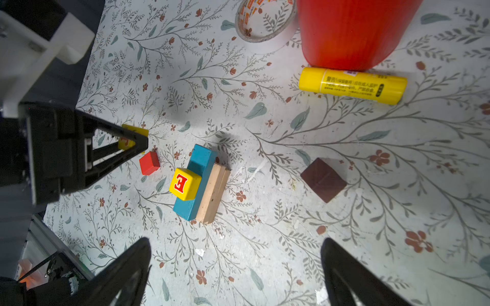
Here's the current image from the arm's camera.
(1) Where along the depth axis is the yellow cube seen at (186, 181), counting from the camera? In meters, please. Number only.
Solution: 0.20
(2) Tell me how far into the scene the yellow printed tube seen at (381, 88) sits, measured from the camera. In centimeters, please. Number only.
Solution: 17
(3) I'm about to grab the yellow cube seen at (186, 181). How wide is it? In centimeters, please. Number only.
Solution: 3
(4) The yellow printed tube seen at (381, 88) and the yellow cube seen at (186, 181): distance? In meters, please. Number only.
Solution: 0.22
